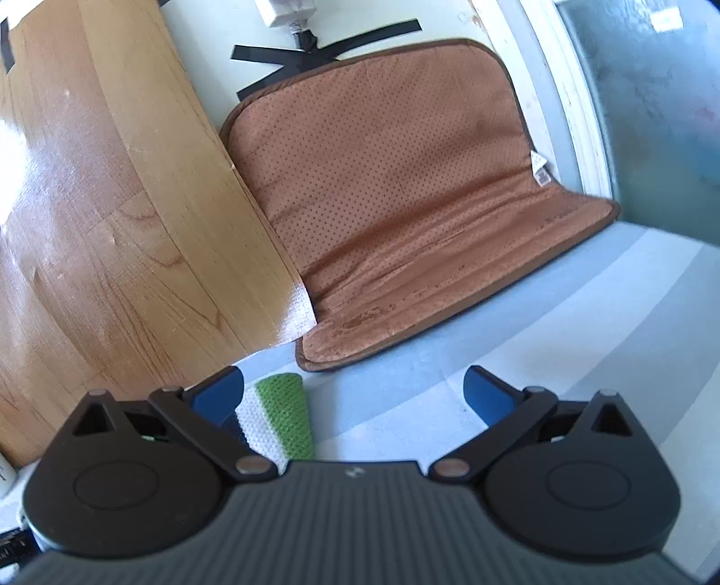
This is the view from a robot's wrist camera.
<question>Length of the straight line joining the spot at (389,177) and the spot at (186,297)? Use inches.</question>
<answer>The distance is about 11.0 inches.</answer>
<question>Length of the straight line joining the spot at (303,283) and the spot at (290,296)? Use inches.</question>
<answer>The distance is about 0.9 inches.</answer>
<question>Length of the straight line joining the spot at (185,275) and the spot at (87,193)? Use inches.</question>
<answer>The distance is about 7.1 inches.</answer>
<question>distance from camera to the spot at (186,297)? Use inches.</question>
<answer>13.9 inches or so.</answer>
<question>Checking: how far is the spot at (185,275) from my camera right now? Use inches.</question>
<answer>13.7 inches from the camera.</answer>
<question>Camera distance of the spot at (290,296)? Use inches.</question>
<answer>Close to 15.1 inches.</answer>
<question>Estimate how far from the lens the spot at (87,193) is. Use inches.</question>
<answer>Estimated at 11.5 inches.</answer>
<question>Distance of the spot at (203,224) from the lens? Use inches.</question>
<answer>The spot at (203,224) sits about 13.4 inches away.</answer>
